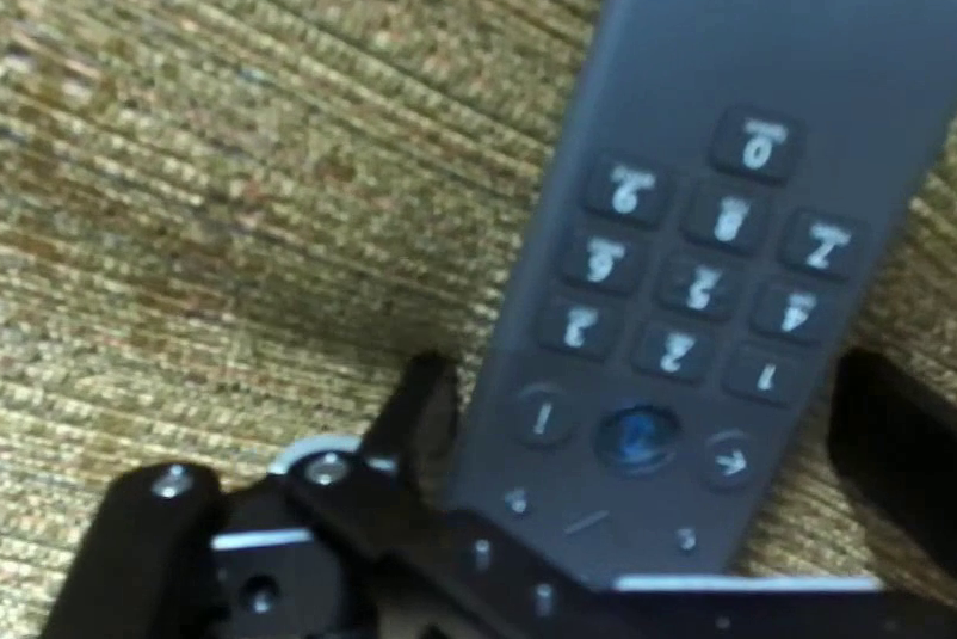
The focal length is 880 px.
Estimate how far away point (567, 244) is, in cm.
11.6
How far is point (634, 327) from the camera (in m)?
0.12
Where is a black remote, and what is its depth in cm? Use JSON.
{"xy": [716, 255], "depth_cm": 11.7}
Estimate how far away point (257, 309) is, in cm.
12.7
